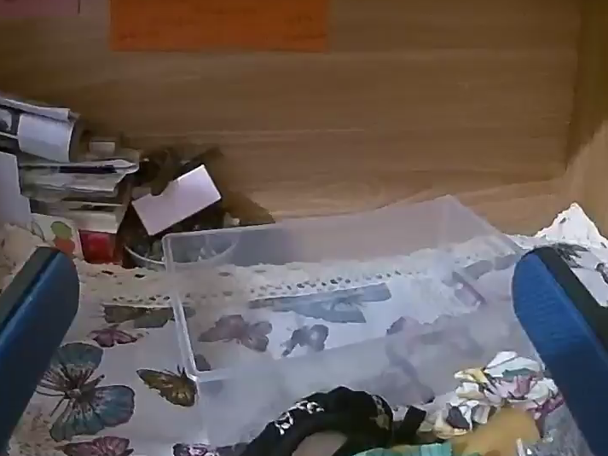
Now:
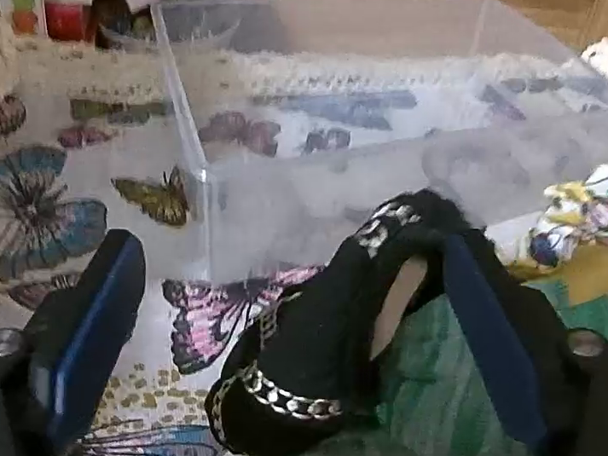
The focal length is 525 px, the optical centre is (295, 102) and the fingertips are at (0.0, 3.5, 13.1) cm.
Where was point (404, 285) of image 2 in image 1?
[314, 450]
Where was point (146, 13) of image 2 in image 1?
[160, 238]
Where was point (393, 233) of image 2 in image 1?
[299, 419]
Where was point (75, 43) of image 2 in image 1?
[105, 264]
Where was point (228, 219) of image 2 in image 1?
[224, 402]
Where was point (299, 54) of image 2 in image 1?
[290, 263]
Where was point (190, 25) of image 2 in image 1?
[197, 248]
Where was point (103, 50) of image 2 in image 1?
[128, 268]
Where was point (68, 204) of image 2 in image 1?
[105, 388]
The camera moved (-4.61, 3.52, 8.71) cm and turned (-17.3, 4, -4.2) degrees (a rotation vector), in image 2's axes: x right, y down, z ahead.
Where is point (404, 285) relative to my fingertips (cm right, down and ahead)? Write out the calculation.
Match in image 1: (314, 450)
Lens distortion: large, but it mostly cancels out here
Without the rotation = (314, 450) rotated by (17.3, -4, 4.2) degrees = (260, 254)
Shift in x = 260 − 404 = -144 px
Pixels from centre = 260 − 295 = -35 px
Depth = (focal length × move right − pixels from centre × move ahead) / shift = (525 × (-4.61) − (-35) × 8.71) / (-144) = (-2420.25 − (-304.85)) / (-144) = -2115.4 / (-144) = 14.7 cm
Right of the camera ≈ 3.3 cm
Down from the camera ≈ 5.4 cm
From the fingertips = (right, down, depth) − fingertips = (3.3, 5.4, 14.7) − (0.0, 3.5, 13.1) = (3.3, 1.9, 1.6) cm
Between the fingers? no
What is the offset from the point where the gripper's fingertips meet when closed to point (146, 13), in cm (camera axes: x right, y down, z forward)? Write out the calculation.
Match in image 1: (160, 238)
Lens distortion: too large to triangulate
Depth by eye ≈ 35.4 cm
Right of the camera ≈ -10.4 cm
Down from the camera ≈ -6.3 cm
From the fingertips = (right, down, depth) − fingertips = (-10.4, -6.3, 35.4) − (0.0, 3.5, 13.1) = (-10.4, -9.8, 22.3) cm
Between the fingers? no
